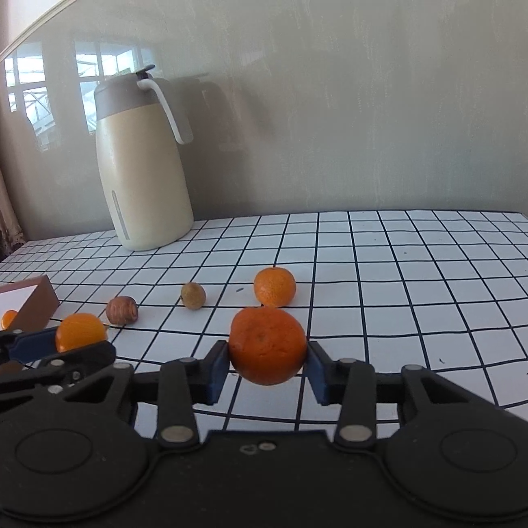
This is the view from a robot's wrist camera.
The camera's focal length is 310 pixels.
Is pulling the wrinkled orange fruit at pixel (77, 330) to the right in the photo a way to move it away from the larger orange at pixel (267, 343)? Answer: no
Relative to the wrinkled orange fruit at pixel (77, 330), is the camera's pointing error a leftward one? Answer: no
